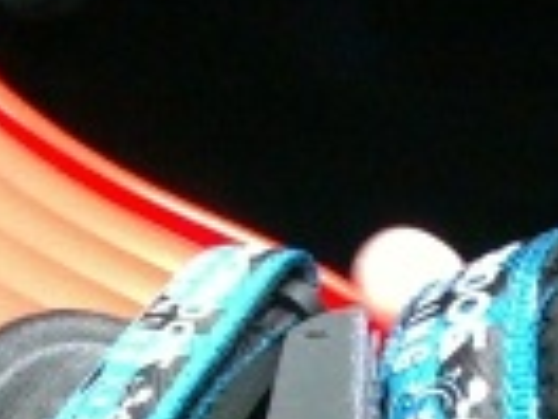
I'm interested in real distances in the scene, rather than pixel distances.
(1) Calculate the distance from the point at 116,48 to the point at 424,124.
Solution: ~0.55 metres
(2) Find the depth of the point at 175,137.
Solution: ~1.70 metres
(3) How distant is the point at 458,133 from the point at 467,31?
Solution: ~0.16 metres
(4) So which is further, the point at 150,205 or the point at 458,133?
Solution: the point at 458,133
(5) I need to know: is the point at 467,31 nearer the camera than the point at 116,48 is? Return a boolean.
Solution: true
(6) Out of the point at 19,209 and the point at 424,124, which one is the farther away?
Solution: the point at 424,124
